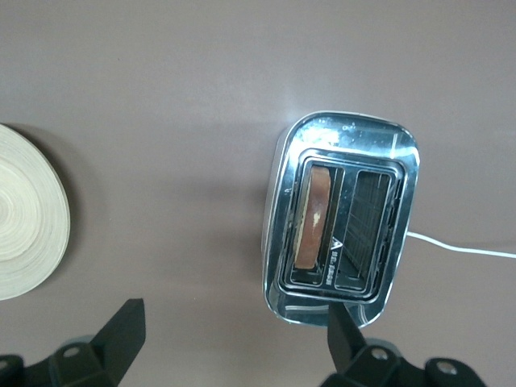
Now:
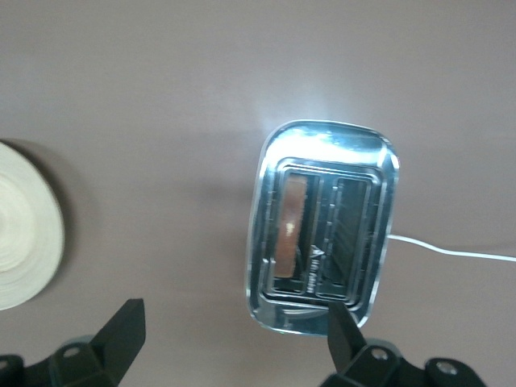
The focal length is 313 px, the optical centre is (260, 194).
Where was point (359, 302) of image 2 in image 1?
[377, 295]
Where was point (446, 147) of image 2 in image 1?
[457, 144]
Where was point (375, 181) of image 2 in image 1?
[397, 175]
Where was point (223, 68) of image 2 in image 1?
[238, 58]
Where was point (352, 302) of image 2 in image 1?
[369, 295]
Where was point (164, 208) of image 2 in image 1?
[174, 199]
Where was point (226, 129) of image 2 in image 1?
[239, 120]
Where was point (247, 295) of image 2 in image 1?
[265, 287]
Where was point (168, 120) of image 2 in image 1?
[180, 109]
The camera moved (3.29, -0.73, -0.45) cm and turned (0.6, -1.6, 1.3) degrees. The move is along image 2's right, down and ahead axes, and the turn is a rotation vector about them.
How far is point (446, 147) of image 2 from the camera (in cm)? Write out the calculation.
Same point in image 1: (457, 144)
Lens distortion: small
With the camera's turn undone = (457, 144) rotated by (-0.6, 1.6, -1.3) degrees = (468, 142)
Parallax in x = 468 - 446 = 22 px
Pixels from centre = 468 - 260 = 208 px
Depth = (focal length · move right - pixels from centre · move ahead) / parallax = (313 · 3.29 - 208 · (-0.45)) / 22 = (1029.77 - (-93.6)) / 22 = 1123.37 / 22 = 51.1 cm
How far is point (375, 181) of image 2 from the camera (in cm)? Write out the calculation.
Same point in image 1: (397, 175)
Lens distortion: small
With the camera's turn undone = (397, 175) rotated by (-0.6, 1.6, -1.3) degrees = (407, 175)
Parallax in x = 407 - 375 = 32 px
Pixels from centre = 407 - 260 = 147 px
Depth = (focal length · move right - pixels from centre · move ahead) / parallax = (313 · 3.29 - 147 · (-0.45)) / 32 = (1029.77 - (-66.15)) / 32 = 1095.92 / 32 = 34.2 cm
